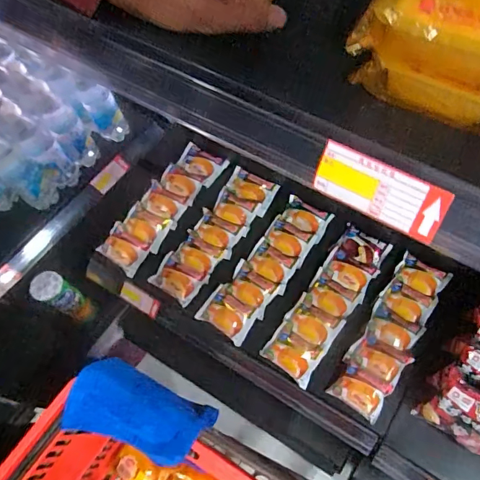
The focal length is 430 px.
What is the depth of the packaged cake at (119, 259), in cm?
88.0
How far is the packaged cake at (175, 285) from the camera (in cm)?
85.0
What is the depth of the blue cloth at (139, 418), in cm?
47.5
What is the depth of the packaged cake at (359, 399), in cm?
75.6
